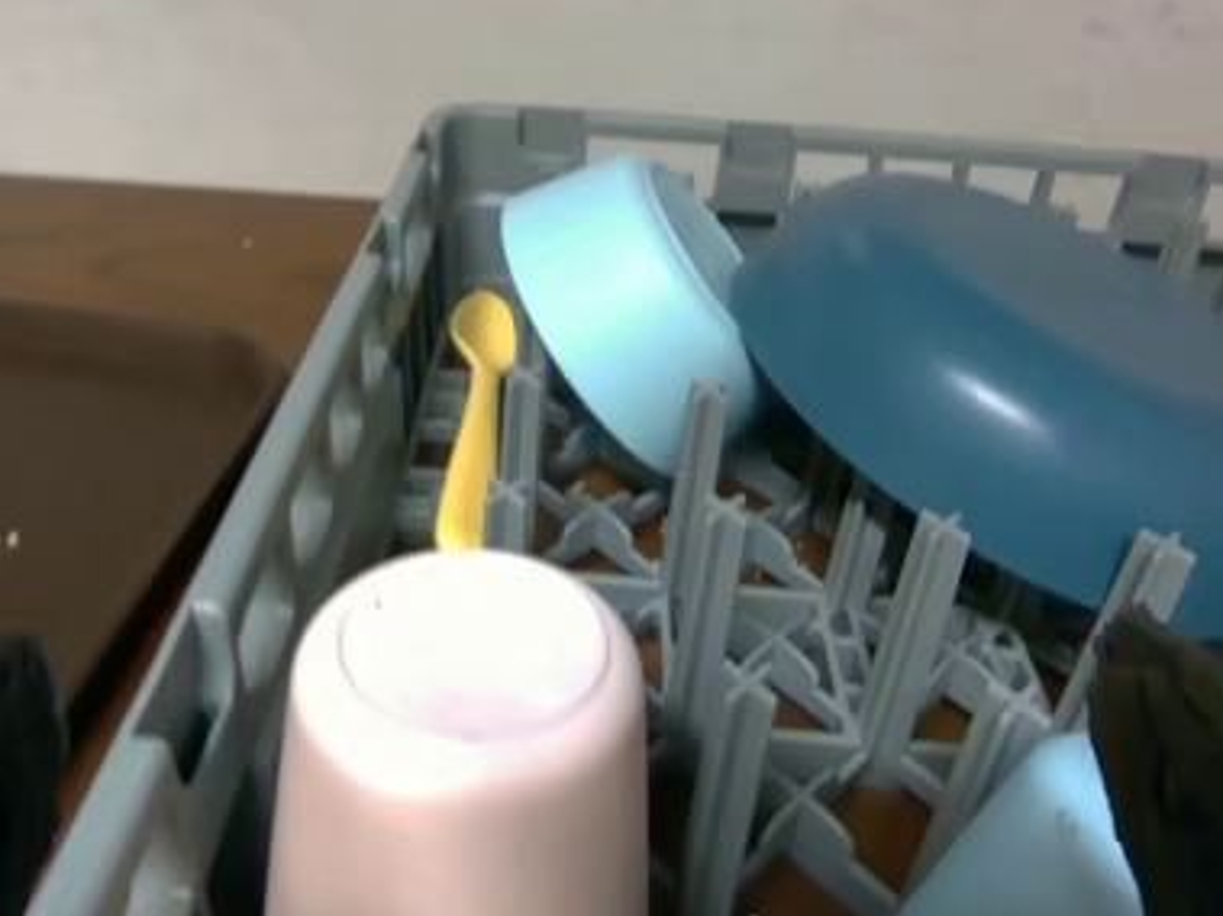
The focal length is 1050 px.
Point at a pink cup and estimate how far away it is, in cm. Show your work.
Location: (459, 769)
Edge pixels: (285, 735), (643, 735)
Size in pixels = 643 - 285 = 358 px
True size ≈ 5.5 cm
Depth = focal length * true size / size in pixels = 1050 * 5.5 / 358 = 16.1 cm
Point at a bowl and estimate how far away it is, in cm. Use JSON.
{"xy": [1011, 372], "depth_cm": 28.0}
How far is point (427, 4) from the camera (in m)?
0.575
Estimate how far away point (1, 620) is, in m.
0.324
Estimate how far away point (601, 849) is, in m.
0.159
